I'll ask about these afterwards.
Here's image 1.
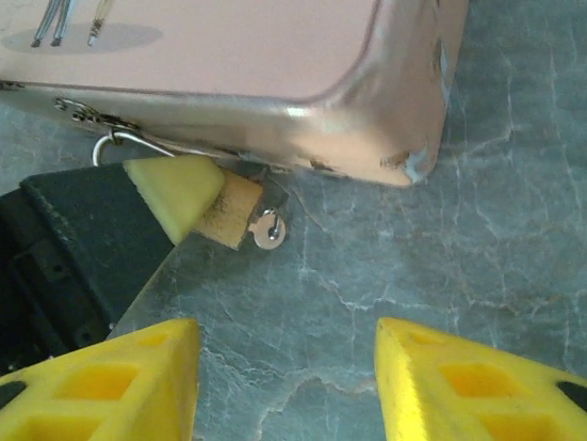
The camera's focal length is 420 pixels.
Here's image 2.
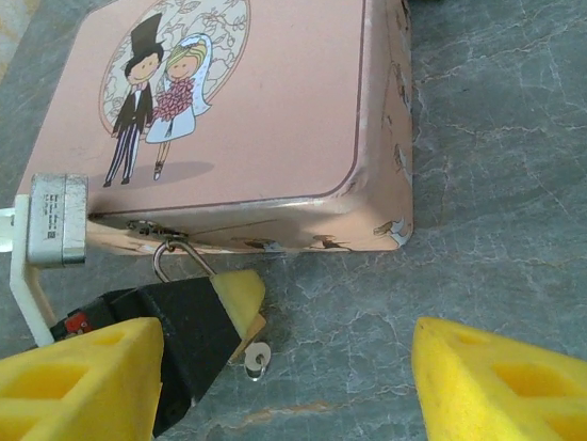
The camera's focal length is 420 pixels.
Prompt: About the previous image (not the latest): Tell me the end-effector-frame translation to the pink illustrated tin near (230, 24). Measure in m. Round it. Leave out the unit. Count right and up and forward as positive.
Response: (-0.02, +0.06, +0.06)

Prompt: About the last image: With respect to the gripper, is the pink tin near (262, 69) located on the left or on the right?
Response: left

